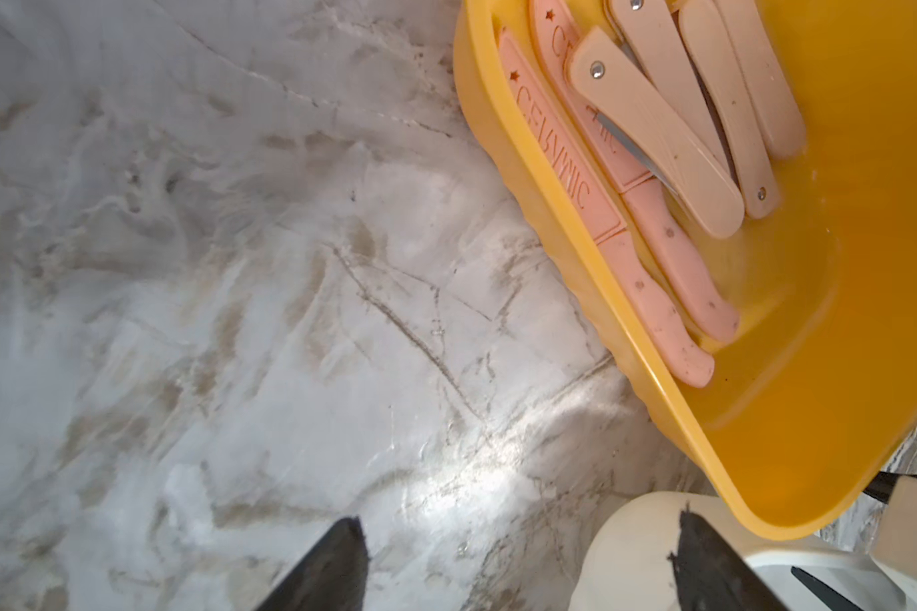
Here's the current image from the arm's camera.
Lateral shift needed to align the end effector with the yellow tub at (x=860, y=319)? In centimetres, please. right: 17.3 centimetres
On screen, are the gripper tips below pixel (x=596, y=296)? yes
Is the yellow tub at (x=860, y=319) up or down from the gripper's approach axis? down
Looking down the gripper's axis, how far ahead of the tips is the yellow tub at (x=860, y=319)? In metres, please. 0.134 metres
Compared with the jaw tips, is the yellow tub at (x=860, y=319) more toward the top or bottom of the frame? top
